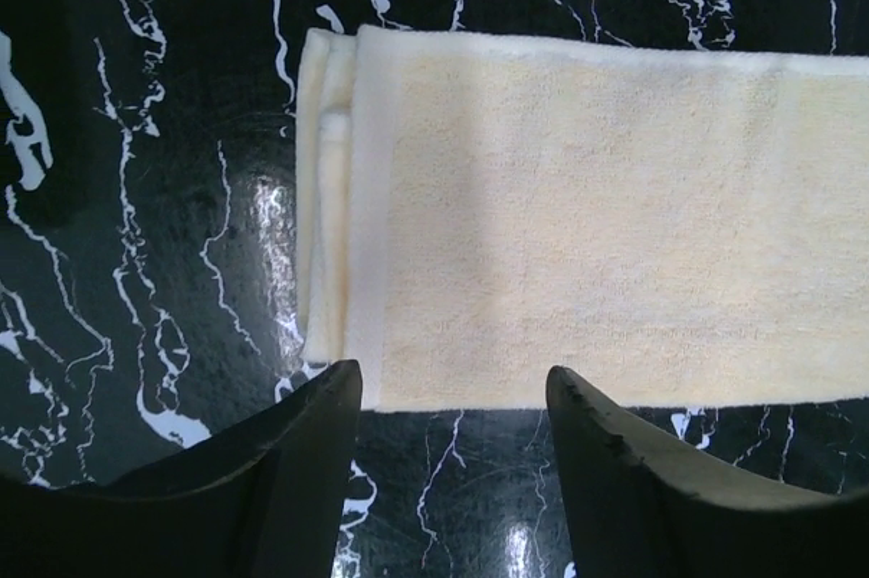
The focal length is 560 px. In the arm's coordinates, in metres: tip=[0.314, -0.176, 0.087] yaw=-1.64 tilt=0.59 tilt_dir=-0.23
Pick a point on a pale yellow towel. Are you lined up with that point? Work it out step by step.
Pale yellow towel: at (684, 229)
Where the gripper would land: (438, 316)
Offset right in the image ≈ 0.093 m
Offset up in the image ≈ 0.031 m
Image right, in the arm's axes = (cos(yaw), sin(yaw)) = (cos(-1.64), sin(-1.64)) = (-0.069, -0.998)
Image up, in the arm's axes = (-sin(yaw), cos(yaw)) = (0.998, -0.069)
Move = offset right × image right + offset up × image up = 0.093 × (-0.069, -0.998) + 0.031 × (0.998, -0.069) = (0.025, -0.095) m
Target = tip + move = (0.314, -0.176) + (0.025, -0.095) = (0.339, -0.271) m
Distance to move = √(0.025² + (-0.095)²) = 0.098 m
Lined up (within 0.02 m)? 0.098 ≥ 0.02, so no
